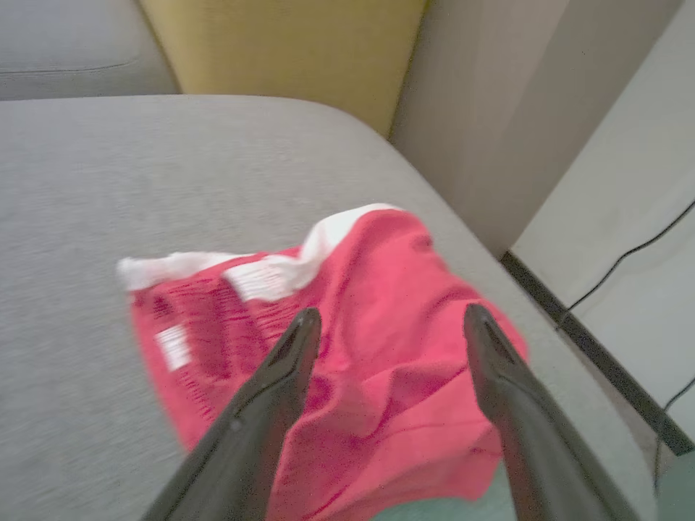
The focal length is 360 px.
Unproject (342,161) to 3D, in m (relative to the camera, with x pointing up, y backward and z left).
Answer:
(0.088, -0.332, 0.003)

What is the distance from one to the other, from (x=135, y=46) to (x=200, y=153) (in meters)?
0.338

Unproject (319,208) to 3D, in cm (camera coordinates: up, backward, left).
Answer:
(3.9, -27.4, 2.0)

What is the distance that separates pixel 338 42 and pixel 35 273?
0.438 m

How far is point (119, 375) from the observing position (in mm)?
165

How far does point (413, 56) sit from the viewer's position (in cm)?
56.3

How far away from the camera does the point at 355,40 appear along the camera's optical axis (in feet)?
1.629

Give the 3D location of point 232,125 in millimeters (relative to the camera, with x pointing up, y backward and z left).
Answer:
(117, -333, 100)

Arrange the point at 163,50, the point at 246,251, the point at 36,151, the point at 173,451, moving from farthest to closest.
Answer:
the point at 163,50 → the point at 36,151 → the point at 246,251 → the point at 173,451

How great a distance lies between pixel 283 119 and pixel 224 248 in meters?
0.190

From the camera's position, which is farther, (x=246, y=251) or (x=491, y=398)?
(x=246, y=251)

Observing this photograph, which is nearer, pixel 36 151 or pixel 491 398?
pixel 491 398

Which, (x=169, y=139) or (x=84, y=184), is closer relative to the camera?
(x=84, y=184)

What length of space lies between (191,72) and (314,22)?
6.37 inches

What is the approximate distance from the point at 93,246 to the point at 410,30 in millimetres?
506

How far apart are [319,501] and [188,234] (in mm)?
168

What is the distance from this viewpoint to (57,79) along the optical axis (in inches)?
17.01

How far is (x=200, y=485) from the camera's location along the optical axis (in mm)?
60

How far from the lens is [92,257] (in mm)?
205

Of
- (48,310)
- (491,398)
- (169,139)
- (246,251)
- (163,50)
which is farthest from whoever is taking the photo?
(163,50)

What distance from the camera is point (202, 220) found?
0.788 ft

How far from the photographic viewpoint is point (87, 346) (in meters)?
0.172

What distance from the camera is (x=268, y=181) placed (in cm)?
28.4
